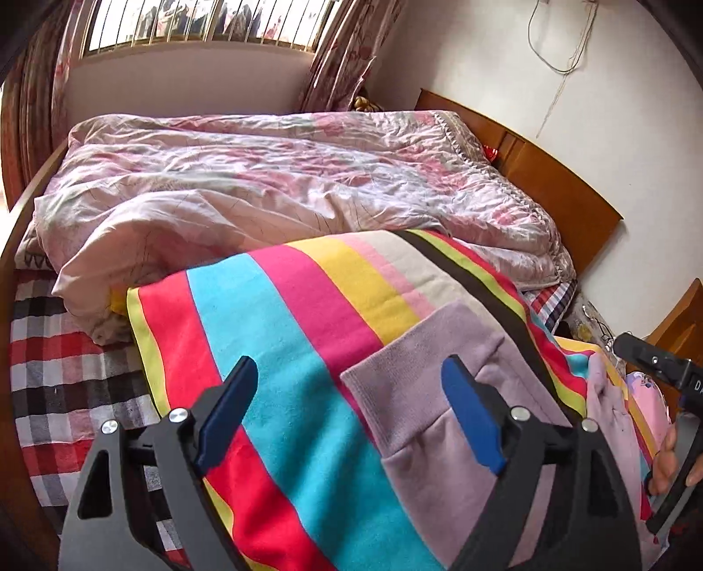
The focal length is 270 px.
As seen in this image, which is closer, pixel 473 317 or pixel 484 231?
pixel 473 317

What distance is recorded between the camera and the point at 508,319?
0.851ft

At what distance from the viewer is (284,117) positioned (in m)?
1.013

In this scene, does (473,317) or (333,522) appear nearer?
(333,522)

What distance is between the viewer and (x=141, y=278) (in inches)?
12.53

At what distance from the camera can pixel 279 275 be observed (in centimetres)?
22.2

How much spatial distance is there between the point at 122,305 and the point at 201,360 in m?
0.226

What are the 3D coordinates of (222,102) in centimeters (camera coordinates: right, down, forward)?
(-79.7, -116.1, 123.8)

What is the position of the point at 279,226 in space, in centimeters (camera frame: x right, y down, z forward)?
(-12.0, -10.7, 43.7)

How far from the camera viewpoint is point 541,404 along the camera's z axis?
176 millimetres

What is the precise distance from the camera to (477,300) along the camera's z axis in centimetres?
26.8

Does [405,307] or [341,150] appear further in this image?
[341,150]

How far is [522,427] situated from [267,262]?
8.95 inches

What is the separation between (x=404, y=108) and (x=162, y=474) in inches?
89.66

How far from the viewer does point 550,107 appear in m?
0.969

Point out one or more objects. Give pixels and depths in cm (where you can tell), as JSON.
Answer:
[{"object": "pants", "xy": [444, 352]}, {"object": "headboard", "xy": [563, 189], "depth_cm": 107.1}, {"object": "quilt", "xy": [273, 176], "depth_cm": 52.9}, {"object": "striped blanket", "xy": [281, 334], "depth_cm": 18.4}, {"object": "checked sheet", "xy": [57, 365]}]

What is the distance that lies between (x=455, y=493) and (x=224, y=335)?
0.636 feet

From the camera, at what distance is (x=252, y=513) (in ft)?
0.382
